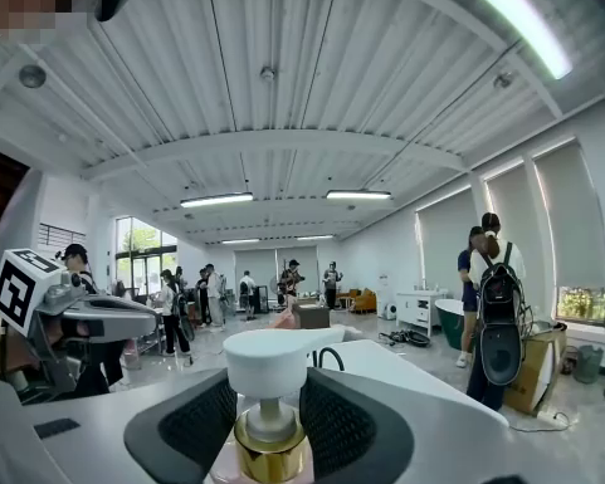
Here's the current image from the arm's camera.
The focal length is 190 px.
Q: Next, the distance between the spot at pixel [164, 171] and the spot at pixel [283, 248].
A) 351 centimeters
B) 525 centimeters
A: A
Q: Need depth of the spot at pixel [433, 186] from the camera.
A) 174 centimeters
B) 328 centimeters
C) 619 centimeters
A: B
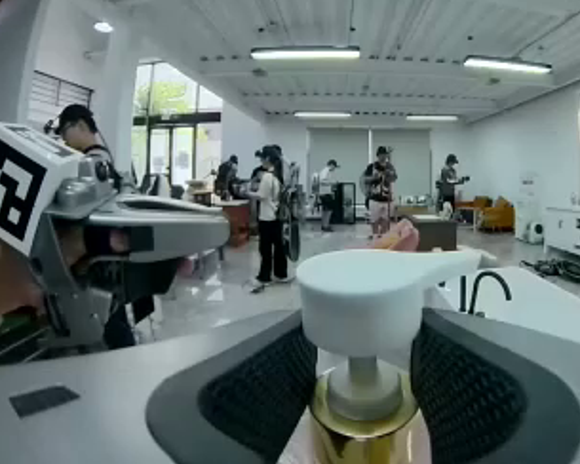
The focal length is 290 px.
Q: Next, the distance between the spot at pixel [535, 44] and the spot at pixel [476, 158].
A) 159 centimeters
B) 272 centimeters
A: B
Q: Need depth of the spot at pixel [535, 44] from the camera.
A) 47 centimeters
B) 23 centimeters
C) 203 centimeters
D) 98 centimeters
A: C
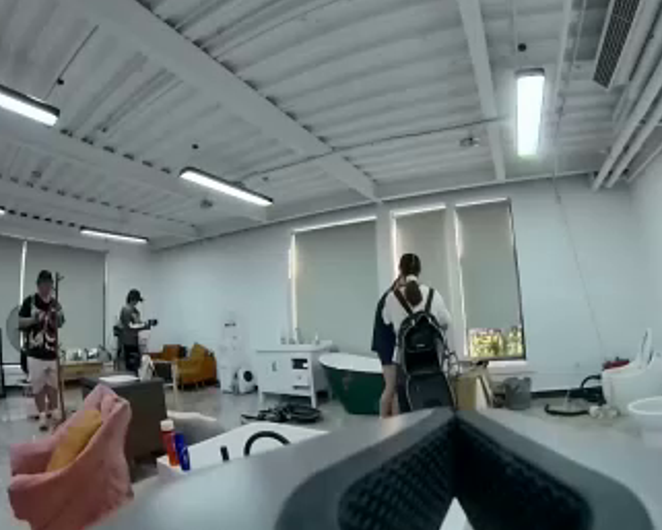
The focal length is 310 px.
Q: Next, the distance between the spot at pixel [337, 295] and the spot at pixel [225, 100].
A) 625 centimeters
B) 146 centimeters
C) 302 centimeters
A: C
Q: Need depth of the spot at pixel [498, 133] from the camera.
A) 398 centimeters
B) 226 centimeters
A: B
